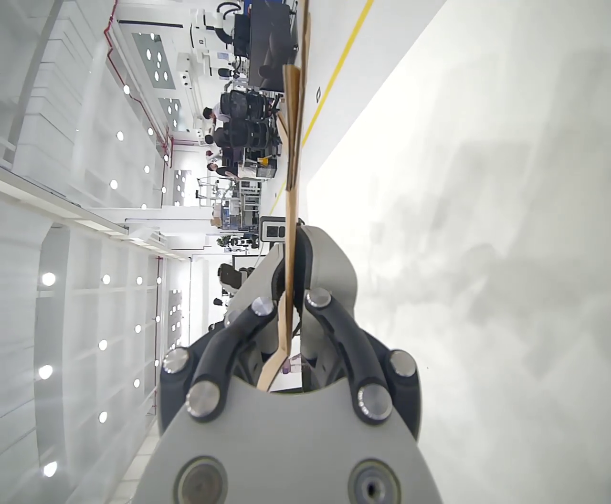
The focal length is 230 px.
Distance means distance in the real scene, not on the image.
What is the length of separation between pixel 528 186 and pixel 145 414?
8.032 m

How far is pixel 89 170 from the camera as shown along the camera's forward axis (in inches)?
161.94

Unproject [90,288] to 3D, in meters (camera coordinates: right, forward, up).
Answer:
(-4.168, 4.488, -0.978)

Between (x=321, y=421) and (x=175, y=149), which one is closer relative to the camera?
(x=321, y=421)

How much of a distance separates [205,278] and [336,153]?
7173mm

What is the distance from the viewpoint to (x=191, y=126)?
6643mm

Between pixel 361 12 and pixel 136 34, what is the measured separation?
19.650 feet

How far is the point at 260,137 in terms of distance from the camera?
11.865ft

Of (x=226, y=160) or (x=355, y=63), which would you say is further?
(x=226, y=160)

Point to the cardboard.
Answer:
[292,157]

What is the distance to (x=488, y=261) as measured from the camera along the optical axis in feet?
0.676

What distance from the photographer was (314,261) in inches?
3.82

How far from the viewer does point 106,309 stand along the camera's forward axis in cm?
489.9

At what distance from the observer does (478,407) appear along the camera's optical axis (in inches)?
8.35

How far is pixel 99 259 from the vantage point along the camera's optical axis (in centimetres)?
479.8

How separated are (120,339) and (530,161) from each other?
708.8 cm

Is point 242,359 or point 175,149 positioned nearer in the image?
point 242,359

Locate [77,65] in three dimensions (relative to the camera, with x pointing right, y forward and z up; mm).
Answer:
(-3752, 3561, 3061)
